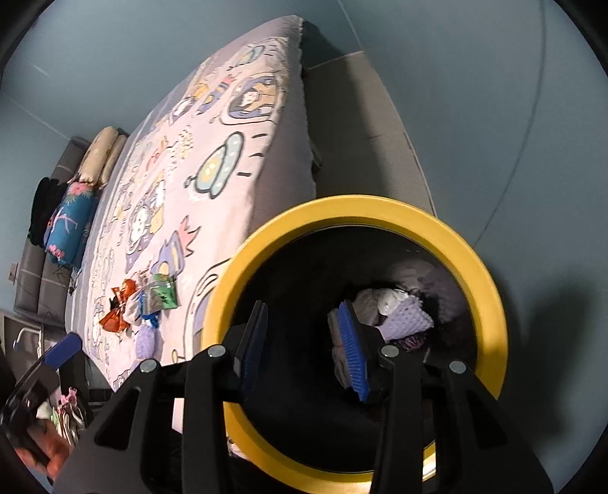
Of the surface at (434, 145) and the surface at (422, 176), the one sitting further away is the surface at (422, 176).
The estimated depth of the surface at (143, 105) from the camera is 1.328 m.
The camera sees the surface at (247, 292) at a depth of 0.236 m.
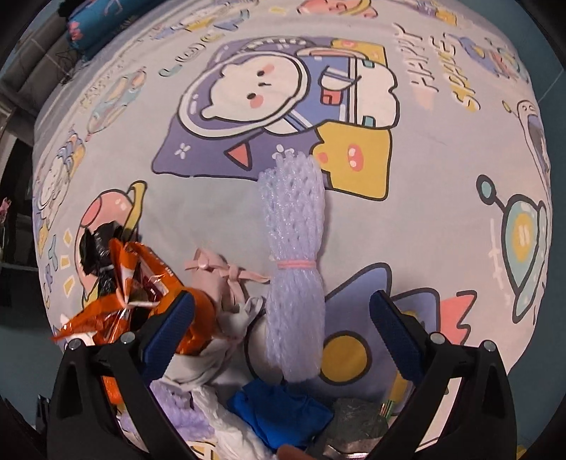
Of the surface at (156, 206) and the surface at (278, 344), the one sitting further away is the surface at (156, 206).
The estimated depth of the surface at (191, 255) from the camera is 0.177 m.
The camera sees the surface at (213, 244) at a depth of 0.176 m.
